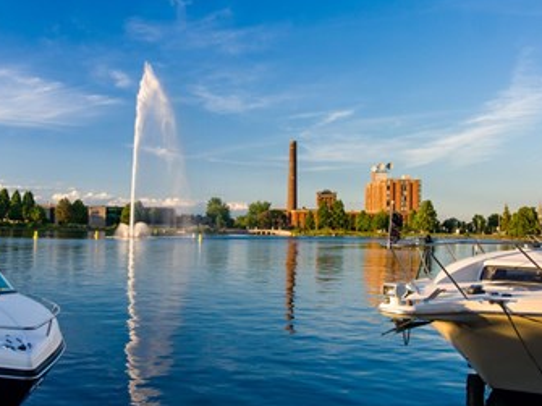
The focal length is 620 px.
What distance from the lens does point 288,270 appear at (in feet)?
132

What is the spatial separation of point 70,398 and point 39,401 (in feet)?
1.73

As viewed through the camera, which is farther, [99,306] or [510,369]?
[99,306]

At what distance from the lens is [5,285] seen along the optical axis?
1092 centimetres

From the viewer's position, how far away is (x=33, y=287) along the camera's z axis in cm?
2665

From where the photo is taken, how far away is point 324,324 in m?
19.3

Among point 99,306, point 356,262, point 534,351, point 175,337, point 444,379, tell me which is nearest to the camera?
point 534,351

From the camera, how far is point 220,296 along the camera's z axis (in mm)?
25608

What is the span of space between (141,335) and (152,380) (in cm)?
458

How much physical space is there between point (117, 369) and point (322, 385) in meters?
4.30

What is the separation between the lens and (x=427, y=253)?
43.7 ft

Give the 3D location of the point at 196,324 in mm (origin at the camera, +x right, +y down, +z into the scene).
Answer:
(-2257, 3671, 18757)

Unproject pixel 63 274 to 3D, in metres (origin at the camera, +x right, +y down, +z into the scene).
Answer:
(-11.14, 3.84, 32.82)

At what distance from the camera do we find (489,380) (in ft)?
37.8

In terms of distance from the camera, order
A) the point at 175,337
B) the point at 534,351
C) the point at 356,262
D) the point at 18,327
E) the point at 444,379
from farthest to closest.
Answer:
the point at 356,262, the point at 175,337, the point at 444,379, the point at 534,351, the point at 18,327

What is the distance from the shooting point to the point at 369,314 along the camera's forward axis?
2151cm

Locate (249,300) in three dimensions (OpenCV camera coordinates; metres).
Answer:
(-0.85, 3.84, 24.72)

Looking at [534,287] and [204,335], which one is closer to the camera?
[534,287]

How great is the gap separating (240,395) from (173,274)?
24715mm

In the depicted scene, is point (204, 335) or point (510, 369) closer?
point (510, 369)

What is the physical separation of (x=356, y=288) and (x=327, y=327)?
37.3 feet

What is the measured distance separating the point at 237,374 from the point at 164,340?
381 centimetres

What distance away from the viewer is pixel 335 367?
13.7 m
